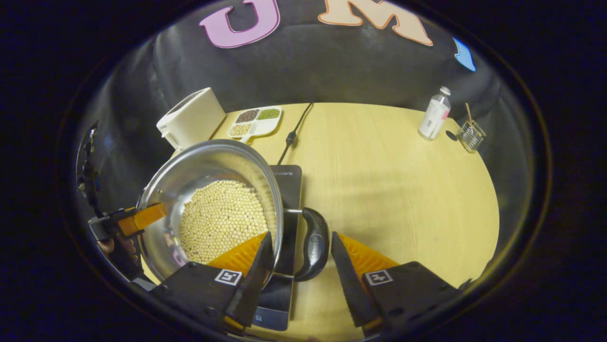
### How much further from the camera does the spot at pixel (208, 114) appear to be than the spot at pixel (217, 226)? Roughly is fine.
19 centimeters

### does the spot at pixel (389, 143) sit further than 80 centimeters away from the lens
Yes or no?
No

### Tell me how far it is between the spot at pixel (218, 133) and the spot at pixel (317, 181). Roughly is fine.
36 centimeters

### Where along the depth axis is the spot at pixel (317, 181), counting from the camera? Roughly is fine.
30 centimeters

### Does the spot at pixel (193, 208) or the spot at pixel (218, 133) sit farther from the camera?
The spot at pixel (218, 133)

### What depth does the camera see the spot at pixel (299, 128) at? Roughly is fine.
40 centimeters

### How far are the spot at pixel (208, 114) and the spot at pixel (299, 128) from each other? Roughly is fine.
30 centimeters

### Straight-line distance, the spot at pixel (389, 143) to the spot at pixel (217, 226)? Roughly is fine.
42 centimeters

